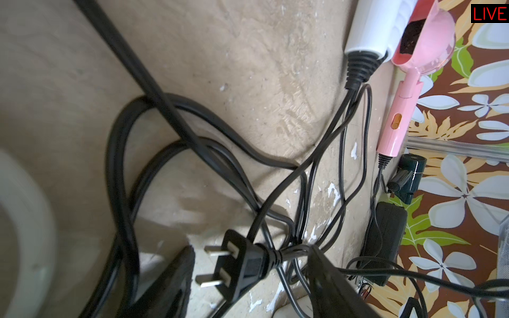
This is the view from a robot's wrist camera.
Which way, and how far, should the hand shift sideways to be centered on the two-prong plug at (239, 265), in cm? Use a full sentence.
Taken left-right from the claw, the two-prong plug at (239, 265) is located 0.7 cm to the left.
